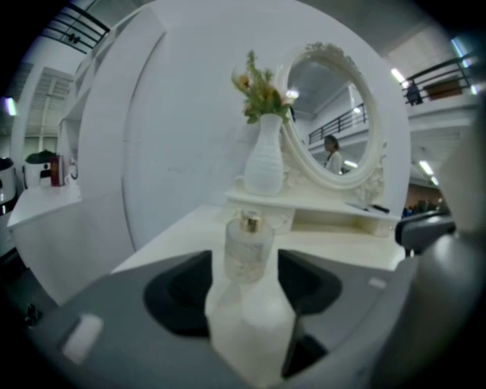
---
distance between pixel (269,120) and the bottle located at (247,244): 10.6 inches.
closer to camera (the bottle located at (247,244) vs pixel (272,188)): The bottle located at (247,244).
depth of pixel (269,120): 9.6 inches.
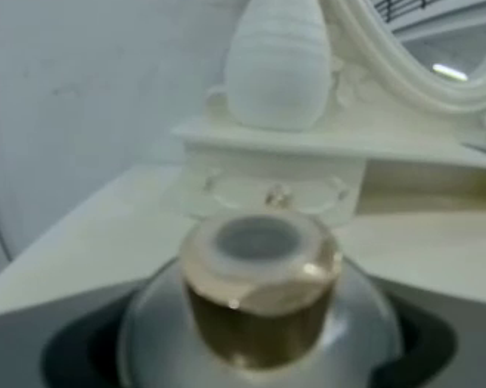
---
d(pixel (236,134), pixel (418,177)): 11.4 inches.
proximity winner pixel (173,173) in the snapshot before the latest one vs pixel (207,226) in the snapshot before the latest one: Pixel (207,226) in the snapshot before the latest one.
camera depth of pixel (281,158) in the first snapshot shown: 10.4 inches.
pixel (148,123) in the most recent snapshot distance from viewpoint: 13.0 inches.
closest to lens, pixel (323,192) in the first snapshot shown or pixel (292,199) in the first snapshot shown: Pixel (292,199) in the first snapshot shown.
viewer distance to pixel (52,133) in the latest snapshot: 13.2 inches.
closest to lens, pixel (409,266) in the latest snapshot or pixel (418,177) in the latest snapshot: Pixel (409,266) in the latest snapshot.
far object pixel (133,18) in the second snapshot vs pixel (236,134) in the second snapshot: Pixel (133,18) in the second snapshot.
